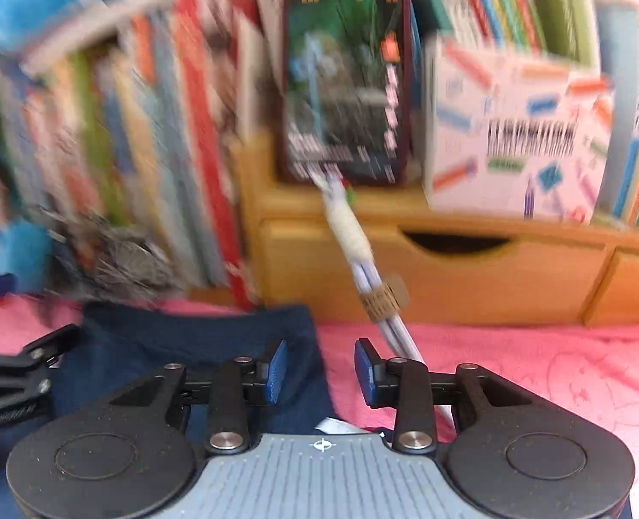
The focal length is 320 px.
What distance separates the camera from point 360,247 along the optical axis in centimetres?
15.8

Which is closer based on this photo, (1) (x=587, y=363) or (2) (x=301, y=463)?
(2) (x=301, y=463)

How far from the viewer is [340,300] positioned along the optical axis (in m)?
0.199

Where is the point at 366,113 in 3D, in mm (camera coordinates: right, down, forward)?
(28, -87, 176)

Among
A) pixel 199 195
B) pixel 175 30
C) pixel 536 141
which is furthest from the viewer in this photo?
pixel 199 195

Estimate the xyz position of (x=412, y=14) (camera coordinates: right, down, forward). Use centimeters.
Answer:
(5.7, -15.4, 15.2)

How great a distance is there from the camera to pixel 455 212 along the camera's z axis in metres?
0.167

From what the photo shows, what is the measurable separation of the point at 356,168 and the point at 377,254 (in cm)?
5.4

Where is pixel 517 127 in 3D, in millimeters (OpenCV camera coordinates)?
(103, -70, 135)

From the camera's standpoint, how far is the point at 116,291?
23.6cm

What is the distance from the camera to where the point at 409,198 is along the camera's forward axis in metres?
0.176

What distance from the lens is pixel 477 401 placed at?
6.7 cm

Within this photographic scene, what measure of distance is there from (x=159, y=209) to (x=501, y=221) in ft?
0.830

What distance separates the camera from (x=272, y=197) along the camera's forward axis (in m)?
0.185

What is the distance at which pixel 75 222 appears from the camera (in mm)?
237

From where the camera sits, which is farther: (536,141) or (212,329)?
(212,329)

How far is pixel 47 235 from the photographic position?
220mm

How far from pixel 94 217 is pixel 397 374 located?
11.06 inches

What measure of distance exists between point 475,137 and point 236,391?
157 millimetres

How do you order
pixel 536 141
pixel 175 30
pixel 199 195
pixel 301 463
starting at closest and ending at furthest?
1. pixel 301 463
2. pixel 536 141
3. pixel 175 30
4. pixel 199 195

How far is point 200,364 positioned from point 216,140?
13.2 centimetres

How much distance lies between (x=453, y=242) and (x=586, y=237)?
95mm

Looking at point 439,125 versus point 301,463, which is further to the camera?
point 439,125
